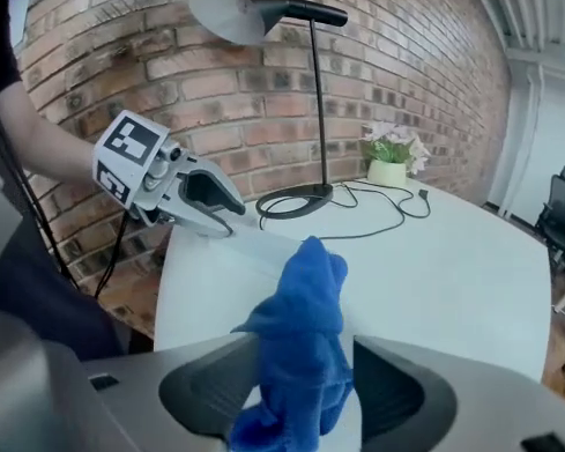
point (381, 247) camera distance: 0.249 m
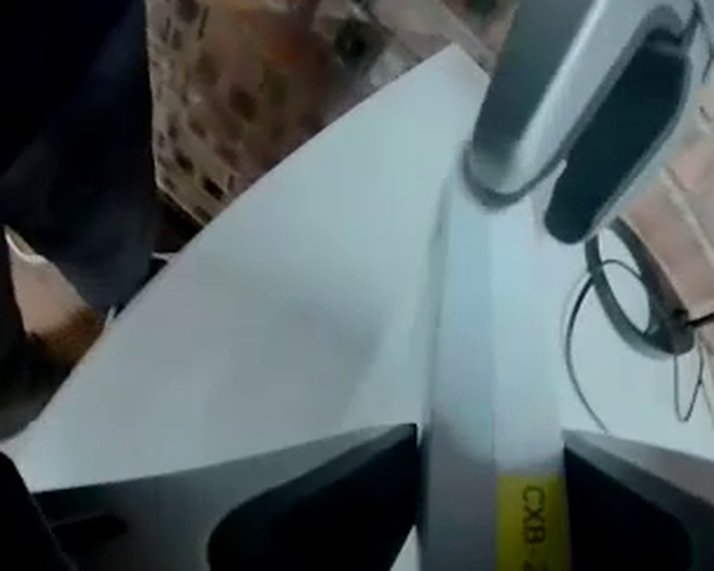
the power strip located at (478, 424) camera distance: 0.081 m
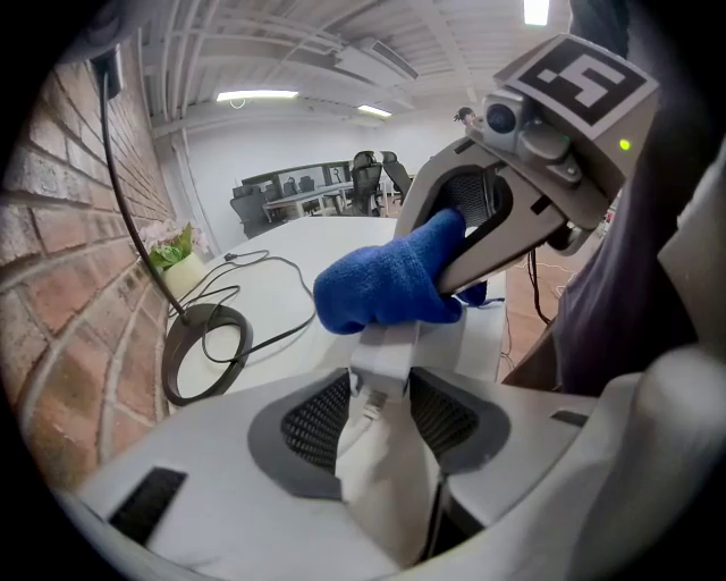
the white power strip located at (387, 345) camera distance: 0.091 m
